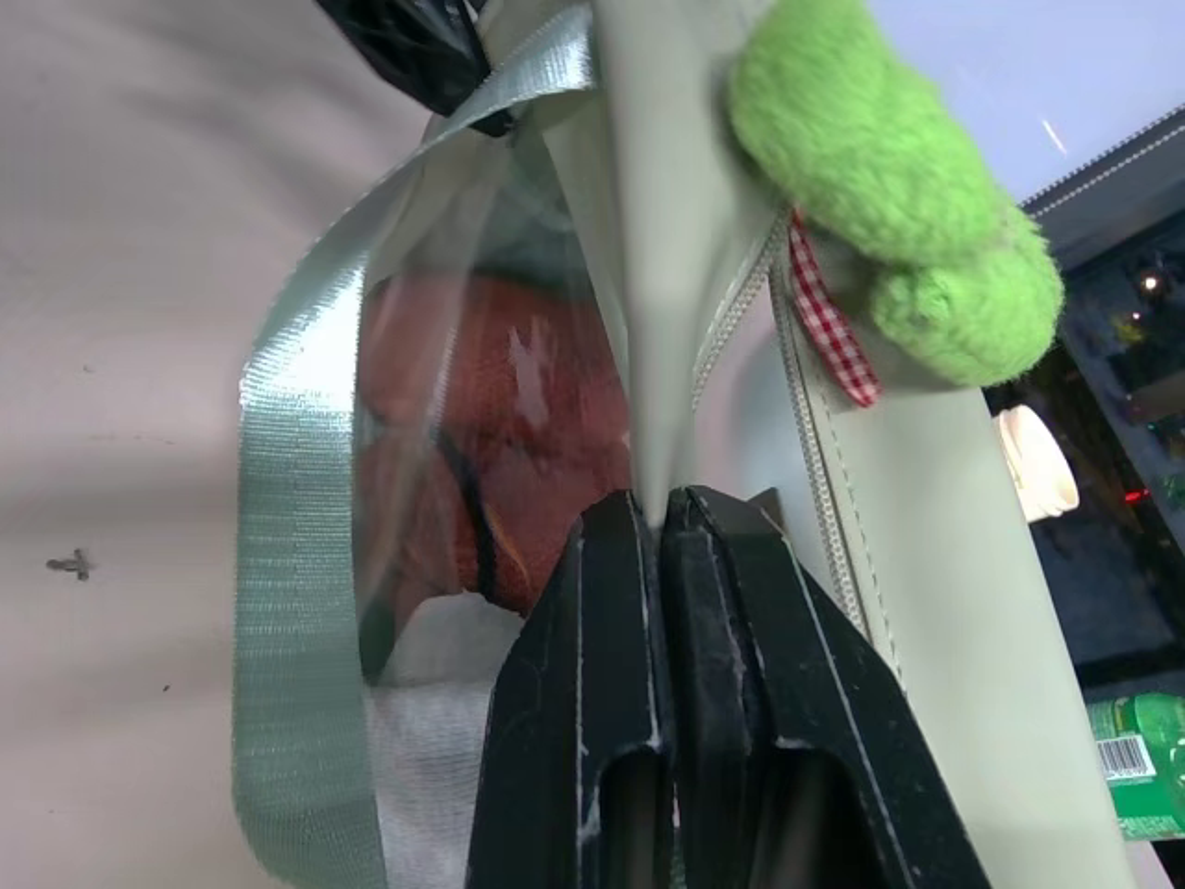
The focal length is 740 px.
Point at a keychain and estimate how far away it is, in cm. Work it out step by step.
Location: (889, 167)
Endpoints: (833, 236), (968, 136)
Apparent span = √((968 - 833)² + (236 - 136)²) = 168 px
Physical span ≈ 2.5 cm
Distance from the camera = focal length × physical span / apparent span = 740 × 2.5 / 168 = 11.0 cm
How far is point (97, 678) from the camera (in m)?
0.161
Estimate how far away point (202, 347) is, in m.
0.213
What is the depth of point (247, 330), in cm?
22.5
